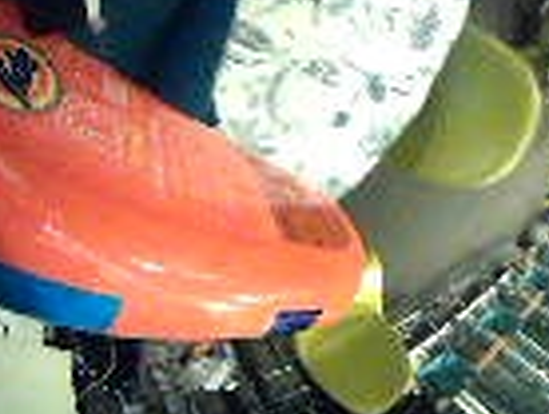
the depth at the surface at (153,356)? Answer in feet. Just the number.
4.4
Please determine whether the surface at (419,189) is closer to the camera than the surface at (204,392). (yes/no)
no
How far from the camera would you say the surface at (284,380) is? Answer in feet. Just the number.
6.6
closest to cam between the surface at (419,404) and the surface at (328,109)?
surface at (328,109)
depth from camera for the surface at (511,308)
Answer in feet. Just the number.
9.5
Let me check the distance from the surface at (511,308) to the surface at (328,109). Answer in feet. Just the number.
13.2
